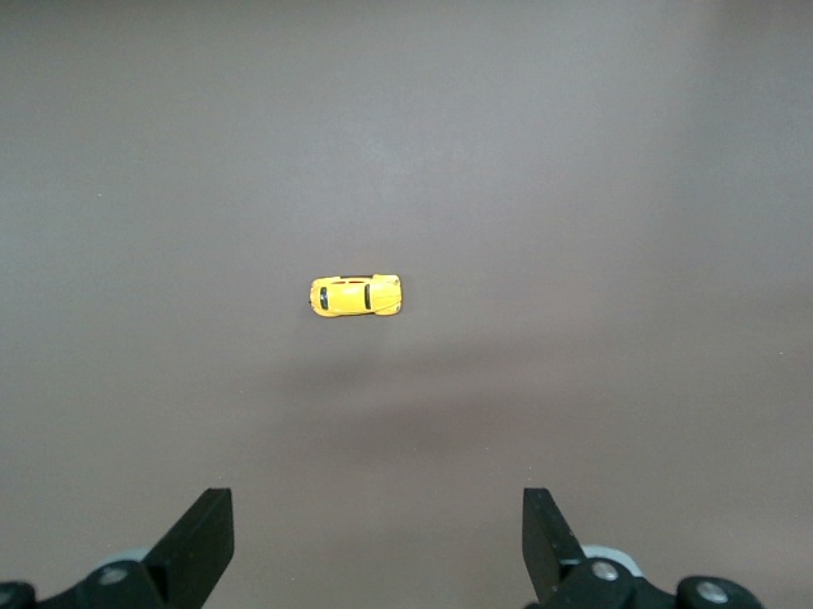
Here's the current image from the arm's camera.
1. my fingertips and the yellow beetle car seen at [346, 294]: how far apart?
~40.5 centimetres
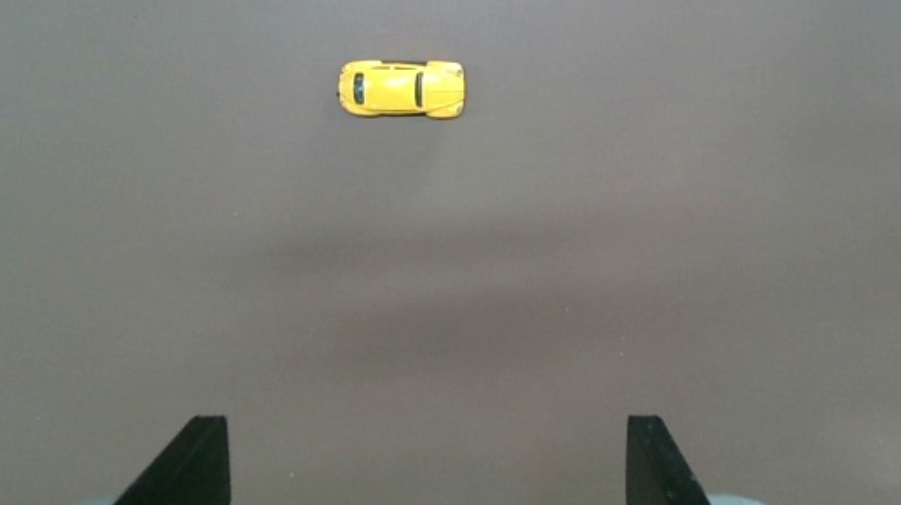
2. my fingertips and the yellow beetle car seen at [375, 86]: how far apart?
~41.6 centimetres
